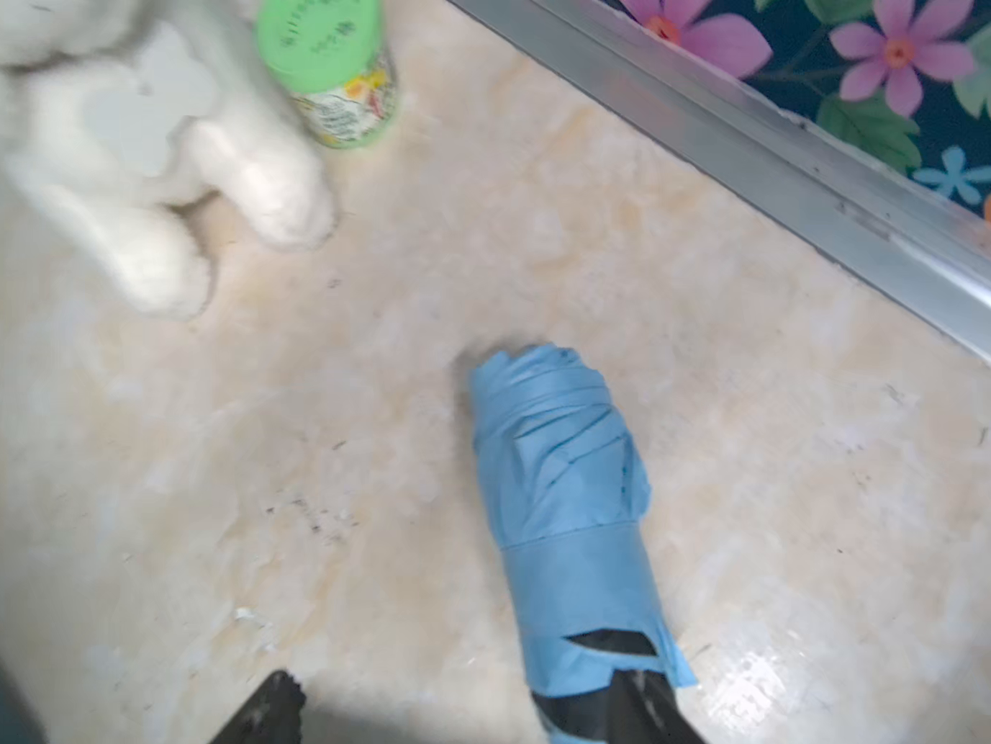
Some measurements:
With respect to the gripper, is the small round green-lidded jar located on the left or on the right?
left

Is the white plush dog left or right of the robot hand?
left

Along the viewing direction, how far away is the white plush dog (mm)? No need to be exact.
197 mm

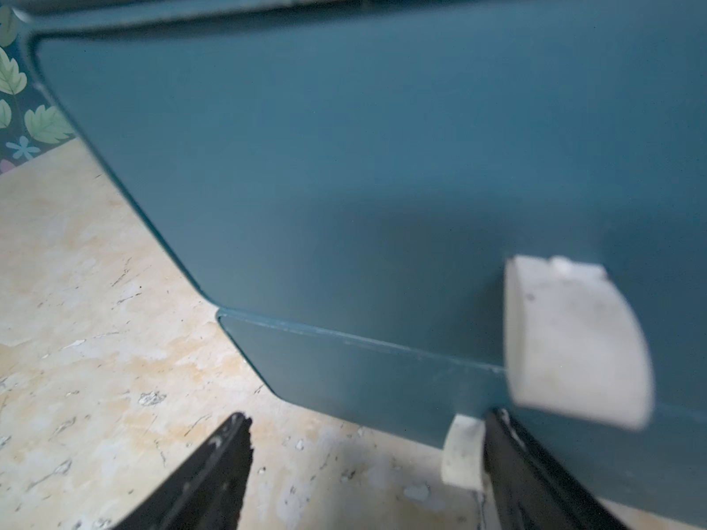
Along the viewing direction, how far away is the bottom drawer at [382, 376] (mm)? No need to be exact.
102 mm

